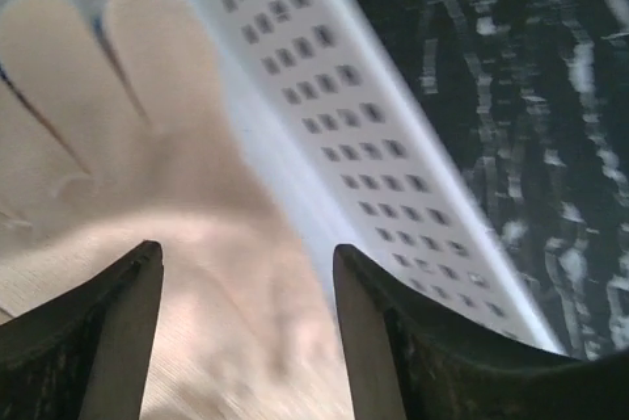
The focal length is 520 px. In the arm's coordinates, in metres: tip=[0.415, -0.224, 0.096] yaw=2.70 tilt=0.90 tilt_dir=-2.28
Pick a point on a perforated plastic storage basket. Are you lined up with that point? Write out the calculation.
Perforated plastic storage basket: pixel (330, 124)
Going straight down, the gripper lands at: (229, 247)
Gap right in the image ≈ 0.046 m
Gap up in the image ≈ 0.044 m
Image right, in the arm's axes = (cos(yaw), sin(yaw)) = (cos(2.70), sin(2.70)) = (-0.904, 0.427)
Image up, in the arm's axes = (-sin(yaw), cos(yaw)) = (-0.427, -0.904)
Move = gap right × image right + gap up × image up = 0.046 × (-0.904, 0.427) + 0.044 × (-0.427, -0.904) = (-0.060, -0.020) m
New position = tip + move = (0.415, -0.224) + (-0.060, -0.020) = (0.355, -0.244) m
Distance to move = √((-0.060)² + (-0.020)²) = 0.063 m
Lined up (within 0.02 m)? 0.063 ≥ 0.02, so no
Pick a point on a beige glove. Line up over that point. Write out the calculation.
Beige glove: pixel (4, 198)
Going straight down, the gripper lands at: (229, 247)
Gap right in the image ≈ -0.069 m
Gap up in the image ≈ 0.016 m
Image right, in the arm's axes = (cos(yaw), sin(yaw)) = (cos(2.70), sin(2.70)) = (-0.904, 0.427)
Image up, in the arm's axes = (-sin(yaw), cos(yaw)) = (-0.427, -0.904)
Move = gap right × image right + gap up × image up = -0.069 × (-0.904, 0.427) + 0.016 × (-0.427, -0.904) = (0.056, -0.044) m
New position = tip + move = (0.415, -0.224) + (0.056, -0.044) = (0.471, -0.268) m
Distance to move = √(0.056² + (-0.044)²) = 0.071 m
Lined up already (within 0.02 m)? 0.071 ≥ 0.02, so no
